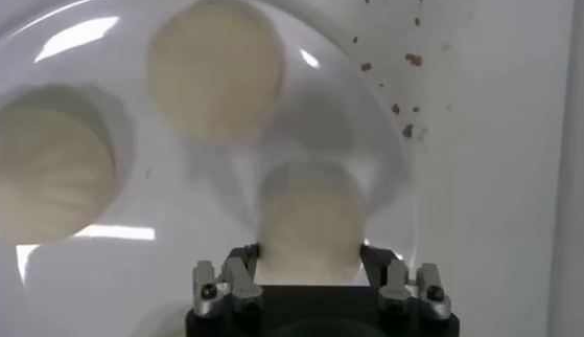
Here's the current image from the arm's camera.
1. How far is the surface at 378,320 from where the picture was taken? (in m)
The depth is 0.139 m.
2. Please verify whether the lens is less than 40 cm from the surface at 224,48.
yes
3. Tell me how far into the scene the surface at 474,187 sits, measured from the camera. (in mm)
Roughly 282 mm from the viewpoint.
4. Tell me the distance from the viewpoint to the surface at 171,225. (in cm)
Depth: 23.4 cm.
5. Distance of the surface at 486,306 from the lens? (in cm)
That's 29.0 cm.
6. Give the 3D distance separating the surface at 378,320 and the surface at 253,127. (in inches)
Roughly 5.7 in.
